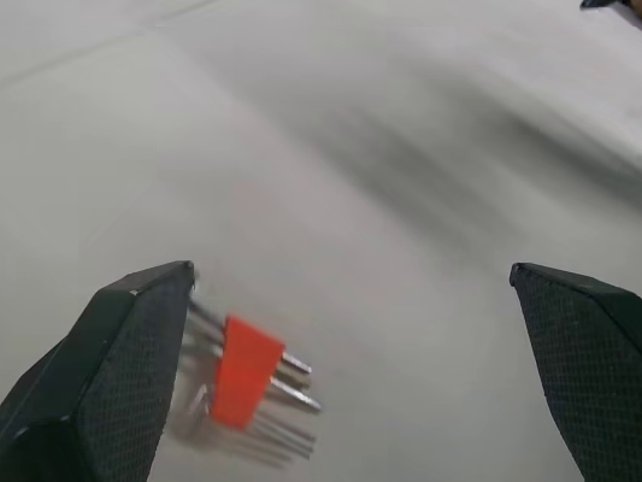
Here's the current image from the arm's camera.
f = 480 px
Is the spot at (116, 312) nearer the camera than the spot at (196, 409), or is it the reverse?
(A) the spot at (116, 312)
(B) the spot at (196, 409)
A
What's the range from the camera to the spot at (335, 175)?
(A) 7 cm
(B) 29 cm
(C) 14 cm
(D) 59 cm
B
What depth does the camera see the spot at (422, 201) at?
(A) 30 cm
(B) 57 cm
A
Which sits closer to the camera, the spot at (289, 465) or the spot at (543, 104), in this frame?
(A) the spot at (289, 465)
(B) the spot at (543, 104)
A
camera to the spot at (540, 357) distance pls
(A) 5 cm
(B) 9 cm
B
